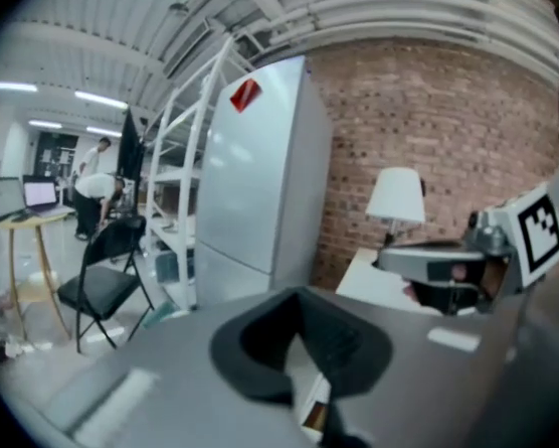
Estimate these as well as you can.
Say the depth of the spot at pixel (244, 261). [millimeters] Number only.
561
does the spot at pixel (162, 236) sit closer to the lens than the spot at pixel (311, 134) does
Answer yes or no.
No
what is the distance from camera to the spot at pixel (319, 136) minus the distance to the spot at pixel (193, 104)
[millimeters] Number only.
-579
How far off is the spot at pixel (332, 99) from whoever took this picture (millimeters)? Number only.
883
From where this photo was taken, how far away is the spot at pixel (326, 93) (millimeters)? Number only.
901
